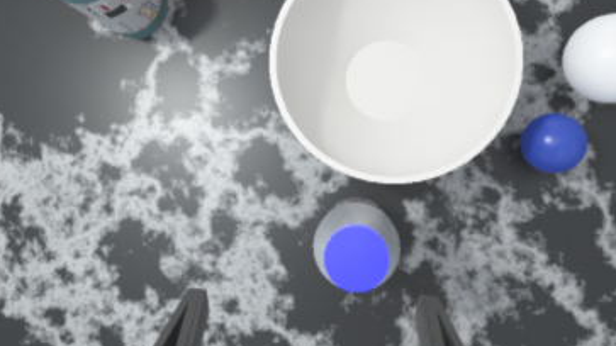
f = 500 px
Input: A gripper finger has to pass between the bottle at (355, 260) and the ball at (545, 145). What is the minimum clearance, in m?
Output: Roughly 0.10 m.
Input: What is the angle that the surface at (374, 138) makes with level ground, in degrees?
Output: Roughly 49 degrees.
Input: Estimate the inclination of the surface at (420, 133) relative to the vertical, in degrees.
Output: Roughly 40 degrees.
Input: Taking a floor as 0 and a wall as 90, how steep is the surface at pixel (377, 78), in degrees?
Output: Roughly 0 degrees.
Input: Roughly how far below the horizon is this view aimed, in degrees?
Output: Roughly 84 degrees.
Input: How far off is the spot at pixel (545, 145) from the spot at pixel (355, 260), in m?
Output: Roughly 0.16 m.
